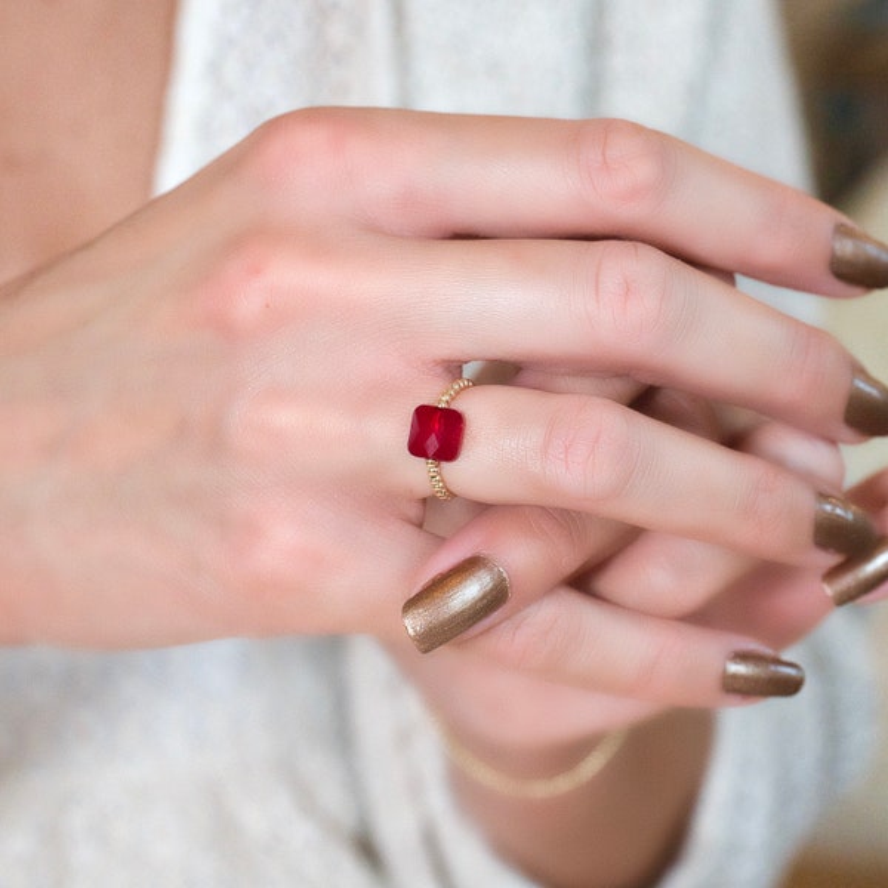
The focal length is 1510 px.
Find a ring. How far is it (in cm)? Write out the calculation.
Position in the image: (438, 435)
Edge pixels: (432, 492), (452, 382)
Span in the image = √((452 - 432)² + (492 - 382)²) = 112 px
Real span ≈ 1.9 cm
Distance = focal length · real span / span in the image = 1510 · 1.9 / 112 = 25.6 cm
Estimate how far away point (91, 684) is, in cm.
38.2
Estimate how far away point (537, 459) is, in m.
0.259
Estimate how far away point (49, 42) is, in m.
0.343
